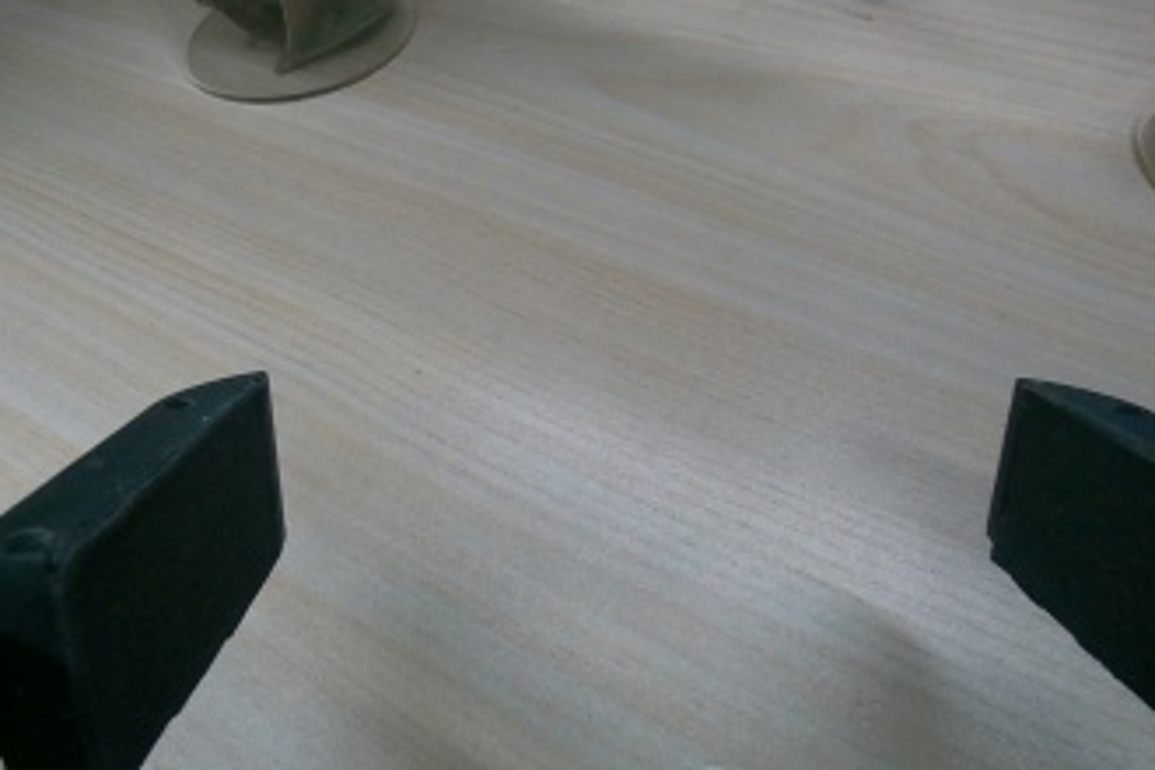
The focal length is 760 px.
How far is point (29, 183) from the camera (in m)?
0.176
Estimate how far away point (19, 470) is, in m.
0.130
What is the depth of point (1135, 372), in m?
0.132
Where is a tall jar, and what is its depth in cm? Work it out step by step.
Pixel: (281, 5)
Endpoints: (159, 15), (411, 15)
Size in pixels = 411 - 159 = 252 px
Physical size ~ 6.2 cm
Distance = focal length * physical size / size in pixels = 760 * 6.2 / 252 = 18.7 cm
